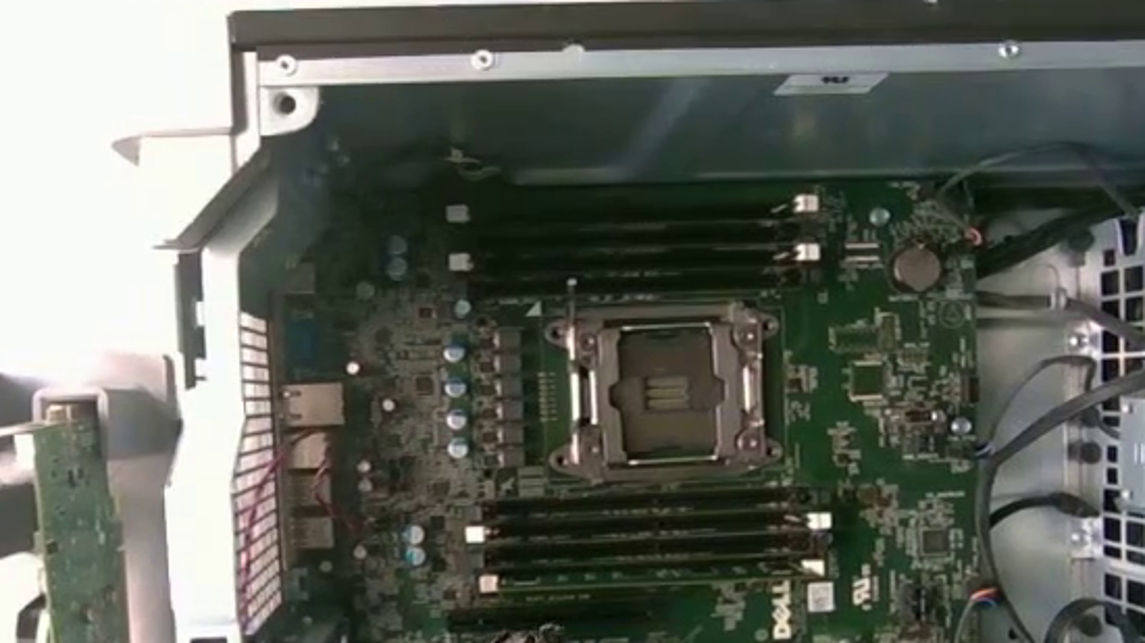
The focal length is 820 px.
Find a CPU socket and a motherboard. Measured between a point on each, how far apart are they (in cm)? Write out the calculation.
CPU socket: at (669, 375), depth ≈ 35.7 cm
Motherboard: at (654, 419), depth ≈ 35.7 cm
Gap across the image ≈ 2.0 cm
Depth gap = 35.7 - 35.7 = 0.0 cm
Distance = √(gap across the image² + depth gap²) = √(2.0² + 0.0²) = 2.0 cm
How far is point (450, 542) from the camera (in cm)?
35.8
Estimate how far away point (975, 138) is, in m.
0.306
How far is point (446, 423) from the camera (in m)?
0.356
